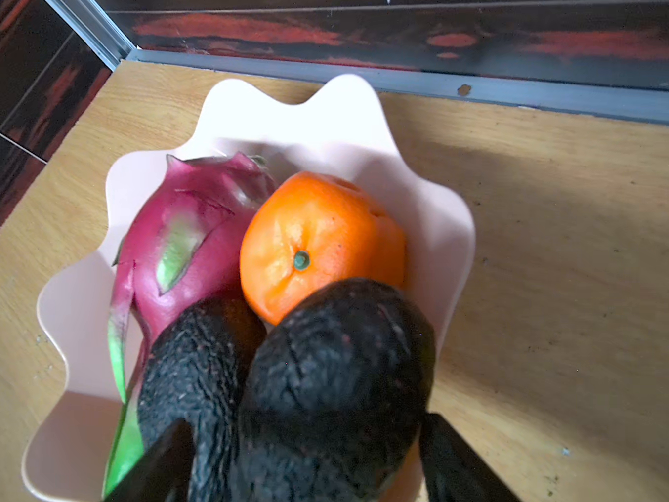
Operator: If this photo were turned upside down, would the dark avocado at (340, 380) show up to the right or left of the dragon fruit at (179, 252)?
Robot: left
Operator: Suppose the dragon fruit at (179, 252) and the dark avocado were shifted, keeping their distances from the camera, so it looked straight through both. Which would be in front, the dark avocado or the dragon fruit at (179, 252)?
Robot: the dark avocado
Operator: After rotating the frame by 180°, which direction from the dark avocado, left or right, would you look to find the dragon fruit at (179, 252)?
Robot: right
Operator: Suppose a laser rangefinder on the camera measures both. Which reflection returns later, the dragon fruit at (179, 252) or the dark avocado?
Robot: the dragon fruit
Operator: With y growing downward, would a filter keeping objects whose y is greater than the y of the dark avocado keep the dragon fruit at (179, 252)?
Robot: no
